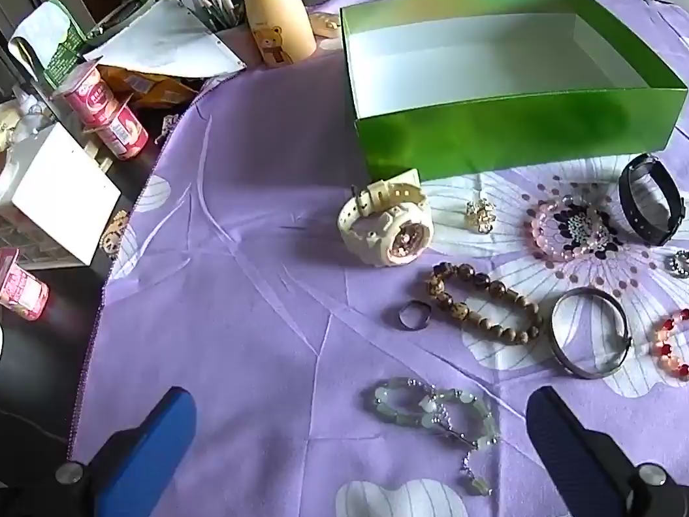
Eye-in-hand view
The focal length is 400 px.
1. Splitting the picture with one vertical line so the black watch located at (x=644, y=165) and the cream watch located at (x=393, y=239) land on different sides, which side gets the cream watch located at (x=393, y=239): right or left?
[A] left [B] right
[A] left
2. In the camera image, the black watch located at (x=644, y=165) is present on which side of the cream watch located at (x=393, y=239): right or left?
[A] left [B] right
[B] right
